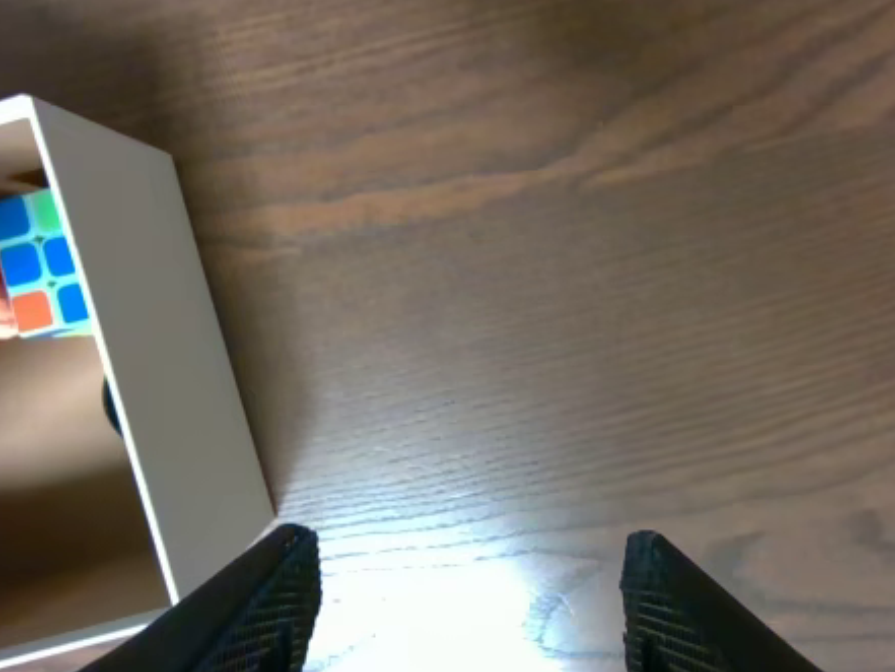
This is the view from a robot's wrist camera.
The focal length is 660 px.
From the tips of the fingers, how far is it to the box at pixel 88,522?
30.3 centimeters
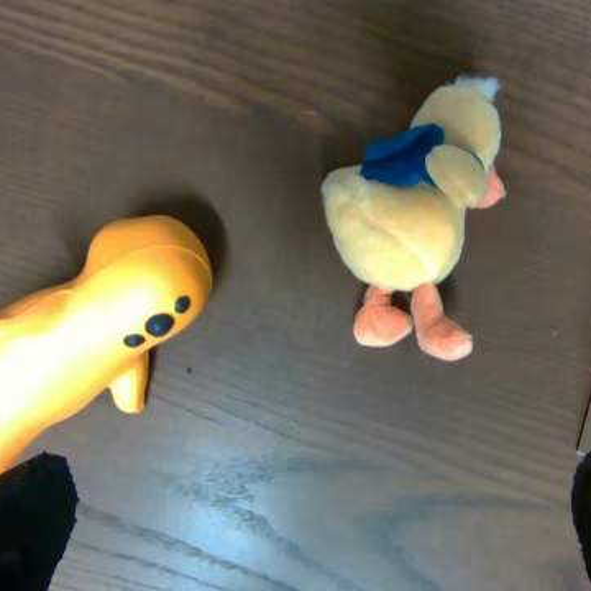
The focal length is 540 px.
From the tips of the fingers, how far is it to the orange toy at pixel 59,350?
19.0 centimeters
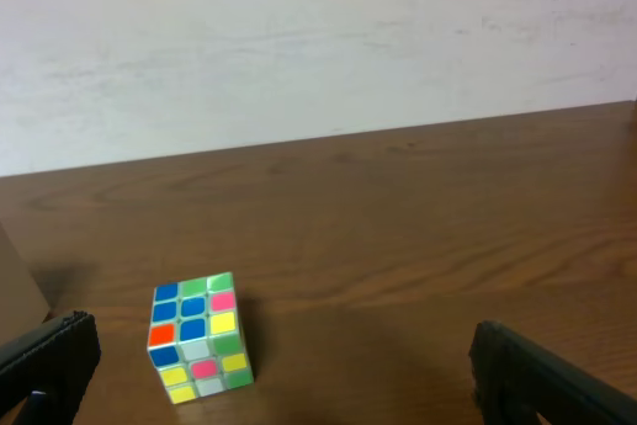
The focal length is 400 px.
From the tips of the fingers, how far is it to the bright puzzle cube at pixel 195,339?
16.0 centimeters
